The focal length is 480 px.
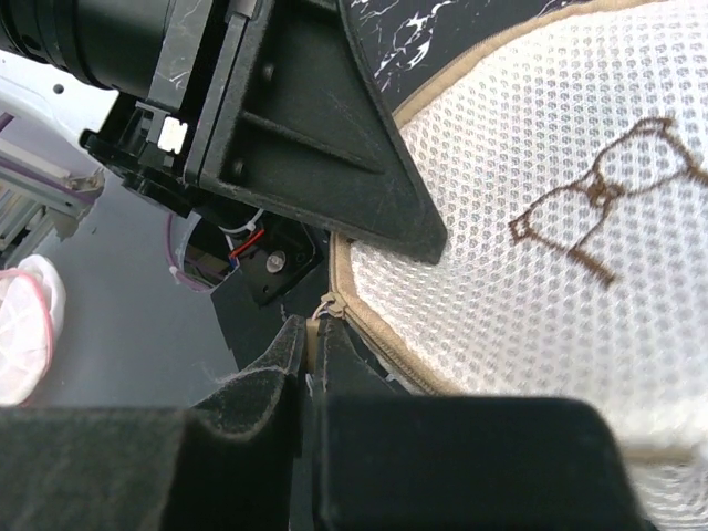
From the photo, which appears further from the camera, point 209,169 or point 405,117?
point 405,117

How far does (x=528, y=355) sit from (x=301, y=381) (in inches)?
2.60

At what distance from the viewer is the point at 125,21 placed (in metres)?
0.14

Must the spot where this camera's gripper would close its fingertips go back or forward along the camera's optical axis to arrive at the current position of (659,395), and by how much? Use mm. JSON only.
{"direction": "back", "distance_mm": 36}

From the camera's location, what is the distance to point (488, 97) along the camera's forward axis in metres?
0.18

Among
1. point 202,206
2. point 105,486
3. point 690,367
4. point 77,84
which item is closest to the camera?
point 105,486

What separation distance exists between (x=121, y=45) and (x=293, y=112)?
5.8cm

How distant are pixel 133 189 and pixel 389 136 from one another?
24.1cm

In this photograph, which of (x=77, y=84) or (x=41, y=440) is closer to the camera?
(x=41, y=440)

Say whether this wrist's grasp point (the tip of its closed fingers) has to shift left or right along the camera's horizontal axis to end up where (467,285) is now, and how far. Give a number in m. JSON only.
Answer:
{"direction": "right", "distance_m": 0.048}

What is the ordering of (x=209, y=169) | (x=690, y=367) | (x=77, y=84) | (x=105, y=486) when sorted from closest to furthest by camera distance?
(x=105, y=486), (x=690, y=367), (x=209, y=169), (x=77, y=84)

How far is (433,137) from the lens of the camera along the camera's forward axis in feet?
0.60

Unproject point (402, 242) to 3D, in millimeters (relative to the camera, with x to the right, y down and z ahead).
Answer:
(16, -7, 159)

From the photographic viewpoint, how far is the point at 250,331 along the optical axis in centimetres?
38.7

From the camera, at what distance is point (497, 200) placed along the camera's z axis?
0.532 feet

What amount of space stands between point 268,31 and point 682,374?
0.14 m

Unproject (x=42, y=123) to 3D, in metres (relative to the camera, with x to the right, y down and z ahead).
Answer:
(-0.218, -0.099, 0.326)

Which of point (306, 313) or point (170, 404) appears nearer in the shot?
point (306, 313)

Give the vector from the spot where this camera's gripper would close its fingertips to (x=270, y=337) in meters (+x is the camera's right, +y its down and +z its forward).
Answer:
(-0.053, 0.037, 0.223)

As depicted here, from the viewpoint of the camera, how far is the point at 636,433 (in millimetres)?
112

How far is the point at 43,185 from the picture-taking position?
621 mm

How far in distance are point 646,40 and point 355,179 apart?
0.10m

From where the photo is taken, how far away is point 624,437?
113 millimetres

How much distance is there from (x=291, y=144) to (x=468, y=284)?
7.1 centimetres

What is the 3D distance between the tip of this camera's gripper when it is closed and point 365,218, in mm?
39

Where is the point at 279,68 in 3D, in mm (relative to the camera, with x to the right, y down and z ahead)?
(-23, -61, 147)

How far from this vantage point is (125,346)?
0.48 metres
